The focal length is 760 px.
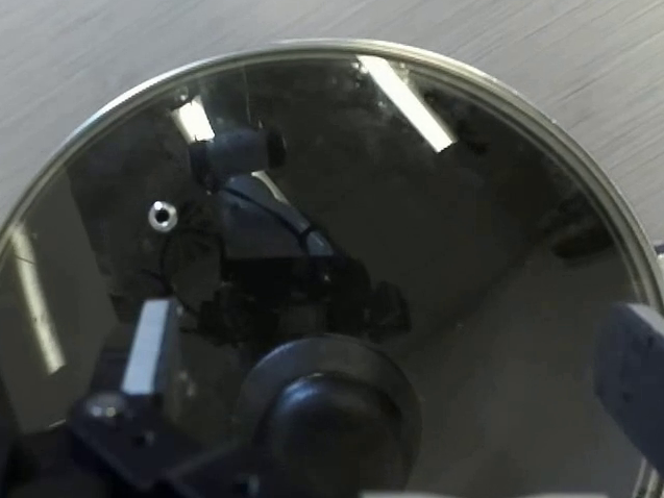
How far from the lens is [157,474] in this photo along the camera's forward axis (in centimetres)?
9.6

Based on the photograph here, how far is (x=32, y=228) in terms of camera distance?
251mm

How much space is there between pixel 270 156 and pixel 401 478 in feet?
0.357

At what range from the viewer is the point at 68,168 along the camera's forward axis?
247 millimetres

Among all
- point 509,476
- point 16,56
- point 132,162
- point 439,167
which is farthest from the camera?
point 16,56

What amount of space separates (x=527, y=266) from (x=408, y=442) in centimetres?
9.1

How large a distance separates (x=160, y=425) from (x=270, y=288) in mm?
153

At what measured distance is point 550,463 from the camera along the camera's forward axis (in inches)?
12.05

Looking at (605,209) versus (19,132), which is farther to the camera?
(19,132)

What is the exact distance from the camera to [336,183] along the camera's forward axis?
26.1 centimetres

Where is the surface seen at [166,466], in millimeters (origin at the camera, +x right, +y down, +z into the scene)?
(-21, 28, 97)

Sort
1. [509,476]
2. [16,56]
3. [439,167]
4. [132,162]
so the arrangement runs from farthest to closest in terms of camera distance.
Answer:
[16,56] → [509,476] → [439,167] → [132,162]

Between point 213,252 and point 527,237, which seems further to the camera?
point 527,237

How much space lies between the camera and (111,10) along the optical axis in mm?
348

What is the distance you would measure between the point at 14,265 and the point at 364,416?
0.130m

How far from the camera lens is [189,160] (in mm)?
249

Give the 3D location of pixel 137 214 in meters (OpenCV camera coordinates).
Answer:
(-0.065, -0.012, 0.251)

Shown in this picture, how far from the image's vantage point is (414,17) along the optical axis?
14.21 inches

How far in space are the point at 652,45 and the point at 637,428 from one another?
0.268 metres

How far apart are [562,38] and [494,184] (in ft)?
0.430

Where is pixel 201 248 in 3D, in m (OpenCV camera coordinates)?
(-0.044, 0.000, 0.256)

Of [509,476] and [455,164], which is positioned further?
[509,476]

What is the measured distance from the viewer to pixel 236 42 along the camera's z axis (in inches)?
13.99
